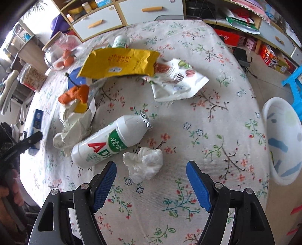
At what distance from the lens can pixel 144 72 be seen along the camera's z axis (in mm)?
151

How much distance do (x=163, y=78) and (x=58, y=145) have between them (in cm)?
18.5

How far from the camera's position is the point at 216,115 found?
0.14 m

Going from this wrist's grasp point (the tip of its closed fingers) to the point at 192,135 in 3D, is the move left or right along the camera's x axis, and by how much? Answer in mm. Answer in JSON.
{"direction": "right", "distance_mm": 50}

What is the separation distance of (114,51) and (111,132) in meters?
0.14

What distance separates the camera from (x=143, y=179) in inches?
5.01

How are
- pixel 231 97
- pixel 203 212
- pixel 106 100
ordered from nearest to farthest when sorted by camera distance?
pixel 203 212
pixel 231 97
pixel 106 100

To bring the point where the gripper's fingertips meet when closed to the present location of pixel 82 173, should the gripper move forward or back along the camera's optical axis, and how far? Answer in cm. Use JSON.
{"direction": "forward", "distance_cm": 2.4}

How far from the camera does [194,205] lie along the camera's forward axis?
0.11 metres

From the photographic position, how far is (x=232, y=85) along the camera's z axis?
14.3 centimetres

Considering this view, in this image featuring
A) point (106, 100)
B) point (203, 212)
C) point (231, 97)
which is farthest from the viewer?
point (106, 100)

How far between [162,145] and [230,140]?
0.09 meters

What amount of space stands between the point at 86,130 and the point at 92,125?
0.03 meters

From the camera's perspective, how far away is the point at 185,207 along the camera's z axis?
4.49 inches

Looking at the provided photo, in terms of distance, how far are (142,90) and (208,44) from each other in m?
0.19

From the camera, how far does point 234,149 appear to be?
120mm

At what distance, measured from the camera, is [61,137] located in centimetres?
13.4

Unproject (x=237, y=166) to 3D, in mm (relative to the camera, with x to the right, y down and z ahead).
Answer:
(109, 43, 113)

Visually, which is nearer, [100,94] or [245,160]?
[245,160]

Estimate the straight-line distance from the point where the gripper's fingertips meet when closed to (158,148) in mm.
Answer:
22

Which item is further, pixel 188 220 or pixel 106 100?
pixel 106 100

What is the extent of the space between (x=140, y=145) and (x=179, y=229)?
0.404ft

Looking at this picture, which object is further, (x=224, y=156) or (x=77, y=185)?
(x=77, y=185)

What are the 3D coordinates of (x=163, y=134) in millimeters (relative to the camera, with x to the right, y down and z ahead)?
(15, 2, 145)

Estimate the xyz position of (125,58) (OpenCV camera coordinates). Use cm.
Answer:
(-4.2, -12.1, 15.9)

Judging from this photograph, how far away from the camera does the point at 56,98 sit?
22.1 centimetres

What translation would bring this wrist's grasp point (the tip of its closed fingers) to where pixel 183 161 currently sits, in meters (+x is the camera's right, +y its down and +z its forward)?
(0.036, -0.003, 0.002)
